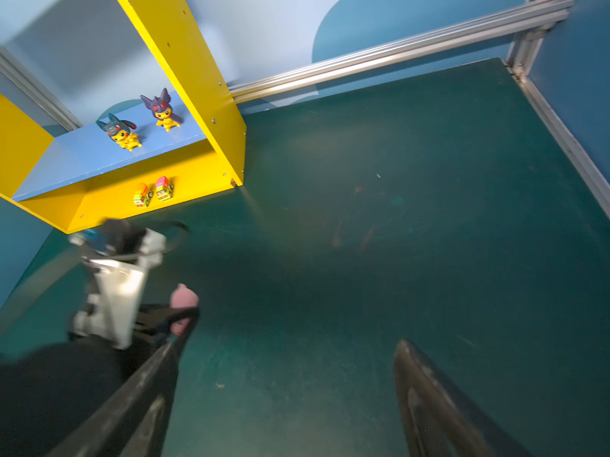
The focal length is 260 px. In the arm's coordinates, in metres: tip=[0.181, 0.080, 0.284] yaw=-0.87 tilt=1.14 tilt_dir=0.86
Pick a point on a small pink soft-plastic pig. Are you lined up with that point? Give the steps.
Small pink soft-plastic pig: at (183, 299)
Going straight down, the gripper lands at: (352, 405)
Error right in the picture ≈ -0.149 m
Error up in the picture ≈ 0.082 m
Picture right, in the arm's axes = (cos(yaw), sin(yaw)) = (cos(-0.87), sin(-0.87)) = (0.645, -0.764)
Picture up, in the arm's axes = (-sin(yaw), cos(yaw)) = (0.764, 0.645)
Move = error right × picture right + error up × picture up = -0.149 × (0.645, -0.764) + 0.082 × (0.764, 0.645) = (-0.033, 0.167) m
Goal = tip + move = (0.181, 0.080) + (-0.033, 0.167) = (0.148, 0.247) m
Distance to move = √((-0.033)² + 0.167²) = 0.170 m
Lined up (within 0.02 m)? 0.170 ≥ 0.02, so no
